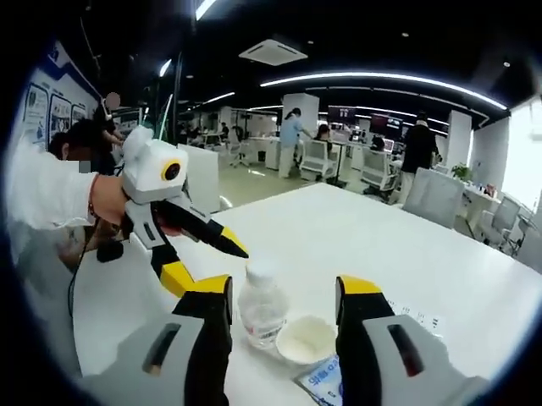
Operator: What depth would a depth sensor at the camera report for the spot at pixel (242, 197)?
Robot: 266 cm.
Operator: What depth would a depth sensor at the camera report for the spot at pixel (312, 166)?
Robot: 289 cm.
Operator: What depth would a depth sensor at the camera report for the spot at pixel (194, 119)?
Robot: 466 cm.
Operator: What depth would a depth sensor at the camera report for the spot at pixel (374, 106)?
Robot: 442 cm.
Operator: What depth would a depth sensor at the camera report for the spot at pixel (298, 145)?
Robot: 355 cm.
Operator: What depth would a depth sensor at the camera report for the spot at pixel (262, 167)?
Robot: 461 cm.
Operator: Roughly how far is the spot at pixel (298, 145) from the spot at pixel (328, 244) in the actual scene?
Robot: 331 cm.
